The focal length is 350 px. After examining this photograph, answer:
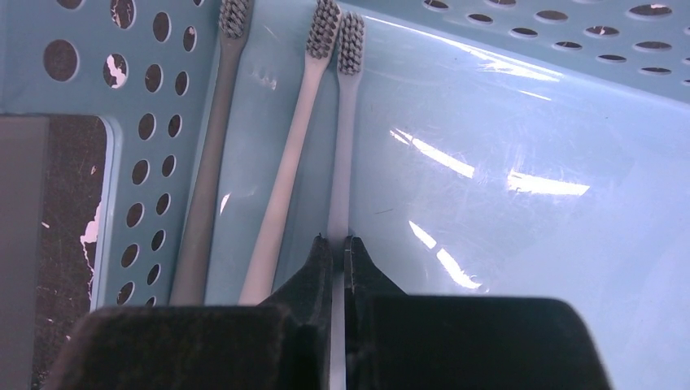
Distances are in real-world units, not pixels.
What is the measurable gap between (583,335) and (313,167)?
12.0cm

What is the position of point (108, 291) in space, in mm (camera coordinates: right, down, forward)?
(-75, 29, 110)

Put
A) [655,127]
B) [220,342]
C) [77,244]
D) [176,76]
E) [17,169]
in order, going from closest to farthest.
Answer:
[220,342] < [17,169] < [176,76] < [655,127] < [77,244]

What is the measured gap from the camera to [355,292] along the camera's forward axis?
0.085 meters

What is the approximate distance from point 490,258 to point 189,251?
128 mm

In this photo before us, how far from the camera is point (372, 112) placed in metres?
0.138

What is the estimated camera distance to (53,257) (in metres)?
0.161

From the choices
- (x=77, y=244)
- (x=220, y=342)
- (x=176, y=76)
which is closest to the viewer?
(x=220, y=342)

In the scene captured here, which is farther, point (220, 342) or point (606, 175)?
point (606, 175)

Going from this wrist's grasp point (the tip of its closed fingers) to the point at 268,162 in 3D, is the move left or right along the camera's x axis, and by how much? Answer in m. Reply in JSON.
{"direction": "left", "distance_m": 0.024}

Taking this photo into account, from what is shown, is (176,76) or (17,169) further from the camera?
(176,76)

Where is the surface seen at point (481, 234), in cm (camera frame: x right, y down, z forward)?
(5.7, 1.5, 14.9)

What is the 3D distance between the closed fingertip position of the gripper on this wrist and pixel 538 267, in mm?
92

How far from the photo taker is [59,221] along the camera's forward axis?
0.157m

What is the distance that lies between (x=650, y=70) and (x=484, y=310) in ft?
0.425

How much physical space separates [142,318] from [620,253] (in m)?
0.179

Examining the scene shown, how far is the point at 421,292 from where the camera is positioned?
0.156m

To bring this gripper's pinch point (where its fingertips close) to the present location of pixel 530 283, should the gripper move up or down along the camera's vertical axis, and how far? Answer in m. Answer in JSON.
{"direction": "down", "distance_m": 0.020}

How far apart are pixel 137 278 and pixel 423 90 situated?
12.6 cm

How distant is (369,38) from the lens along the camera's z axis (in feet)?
0.432

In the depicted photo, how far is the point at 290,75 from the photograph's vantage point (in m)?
0.136

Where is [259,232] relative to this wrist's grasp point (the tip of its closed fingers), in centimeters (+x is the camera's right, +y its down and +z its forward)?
(-2.9, -0.3, 0.1)

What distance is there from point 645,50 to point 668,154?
6.1cm

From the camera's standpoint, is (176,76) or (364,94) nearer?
(176,76)

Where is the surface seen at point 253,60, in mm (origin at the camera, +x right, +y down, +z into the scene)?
(-35, -53, 135)

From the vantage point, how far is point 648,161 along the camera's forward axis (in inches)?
5.47

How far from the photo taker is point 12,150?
0.069 meters
